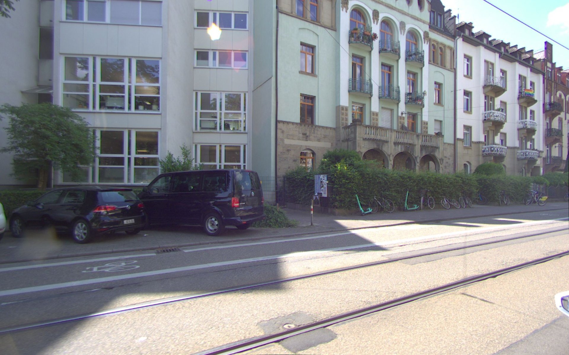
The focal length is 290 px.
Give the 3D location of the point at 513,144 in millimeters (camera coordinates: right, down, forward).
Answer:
(26876, -4010, 34625)

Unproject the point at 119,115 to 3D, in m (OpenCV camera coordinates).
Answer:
(-8.85, -3.28, 15.43)

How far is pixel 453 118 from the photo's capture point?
28.8m

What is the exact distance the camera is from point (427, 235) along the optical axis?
28.0ft

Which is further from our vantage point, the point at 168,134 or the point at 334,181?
the point at 168,134

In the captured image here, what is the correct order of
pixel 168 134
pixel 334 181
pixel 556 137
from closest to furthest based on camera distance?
pixel 334 181 < pixel 168 134 < pixel 556 137

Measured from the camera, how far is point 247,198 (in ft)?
29.6

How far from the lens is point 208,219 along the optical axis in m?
8.74

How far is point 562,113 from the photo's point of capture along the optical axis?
4335 centimetres

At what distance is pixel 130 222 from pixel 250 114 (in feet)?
47.6

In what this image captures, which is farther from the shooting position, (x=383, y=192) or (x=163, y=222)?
(x=383, y=192)

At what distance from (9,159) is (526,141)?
1926 inches

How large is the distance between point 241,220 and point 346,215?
580cm

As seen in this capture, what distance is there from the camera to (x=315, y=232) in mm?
9302

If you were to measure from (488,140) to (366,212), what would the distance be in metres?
26.7

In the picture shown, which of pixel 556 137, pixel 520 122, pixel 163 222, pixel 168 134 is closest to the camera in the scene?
pixel 163 222

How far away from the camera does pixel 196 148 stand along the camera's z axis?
21.2 m

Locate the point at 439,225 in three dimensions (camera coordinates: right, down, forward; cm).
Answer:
(546, 159, 1042)

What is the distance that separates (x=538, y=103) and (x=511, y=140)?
910cm

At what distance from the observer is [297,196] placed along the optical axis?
16545 mm

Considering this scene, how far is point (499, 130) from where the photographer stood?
1342 inches

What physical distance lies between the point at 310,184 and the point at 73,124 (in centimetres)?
1148

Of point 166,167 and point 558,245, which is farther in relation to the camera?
point 166,167
